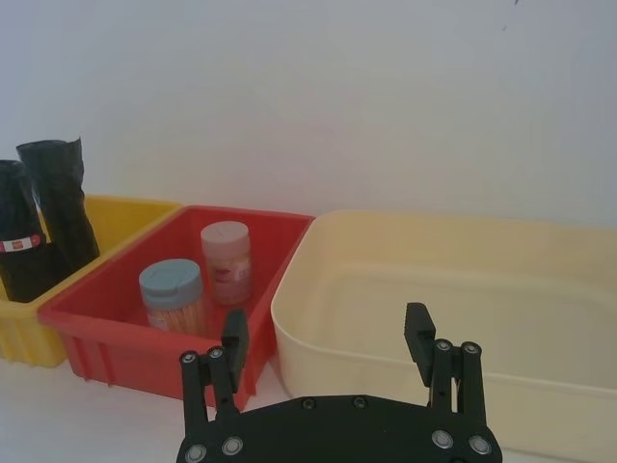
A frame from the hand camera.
The spot at (353, 27) is less than 21 centimetres from camera, true? Return a boolean.
false

Which is the more faraway one, the spot at (441, 66) or the spot at (245, 426)?
the spot at (441, 66)

what is the distance from camera to the spot at (470, 61) minus the distance to the spot at (247, 418)
No need to be exact. Write numbers in words.
thirty-two centimetres

